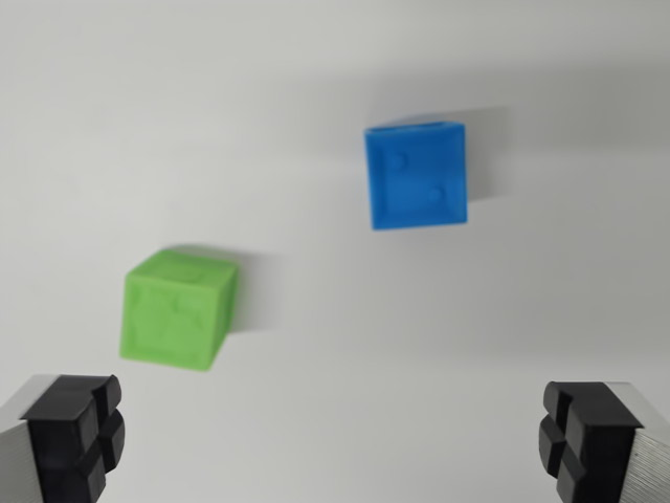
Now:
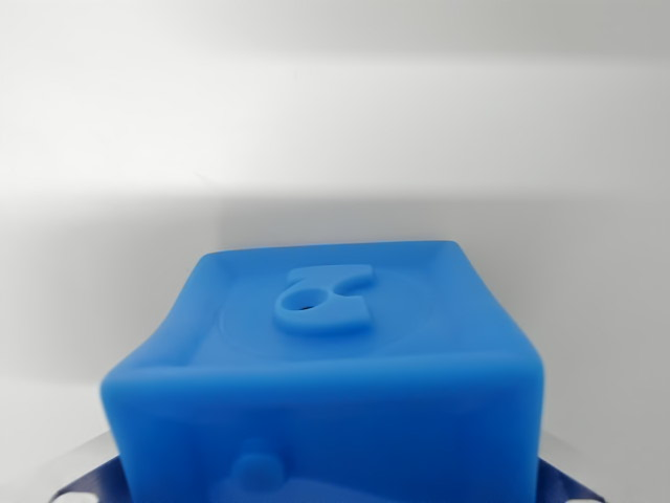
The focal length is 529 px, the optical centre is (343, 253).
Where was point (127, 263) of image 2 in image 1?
[337, 132]
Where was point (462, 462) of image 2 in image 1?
[450, 154]
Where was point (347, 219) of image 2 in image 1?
[412, 112]
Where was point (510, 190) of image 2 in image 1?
[468, 99]
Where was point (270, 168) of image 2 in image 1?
[386, 95]
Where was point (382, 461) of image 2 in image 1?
[430, 154]
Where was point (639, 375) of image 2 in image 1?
[521, 168]
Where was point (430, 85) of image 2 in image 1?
[439, 65]
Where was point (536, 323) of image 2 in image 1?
[481, 149]
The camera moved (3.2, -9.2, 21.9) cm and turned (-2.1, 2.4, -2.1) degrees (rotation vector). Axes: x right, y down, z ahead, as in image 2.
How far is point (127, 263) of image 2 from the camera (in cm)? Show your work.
Match in image 1: (337, 132)
Lens distortion: small
Corrected for the turn = (337, 132) rotated by (2.1, -2.4, 2.1) degrees = (320, 111)
Shift in x = 320 − 127 = 193 px
Pixels from centre = 320 − 343 = -23 px
Depth = (focal length × move right − pixels from centre × move ahead) / shift = (529 × 3.2 − (-23) × 21.9) / 193 = (1692.8 − (-503.7)) / 193 = 2196.5 / 193 = 11.4 cm
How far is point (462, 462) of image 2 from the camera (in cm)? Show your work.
Match in image 1: (450, 154)
Lens distortion: small
Corrected for the turn = (450, 154) rotated by (2.1, -2.4, 2.1) degrees = (432, 138)
Shift in y = 138 − 462 = -324 px
Pixels from centre = 138 − 253 = -115 px
Depth = (focal length × move down − pixels from centre × move ahead) / shift = (529 × (-9.2) − (-115) × 21.9) / (-324) = (-4866.8 − (-2518.5)) / (-324) = -2348.3 / (-324) = 7.2 cm
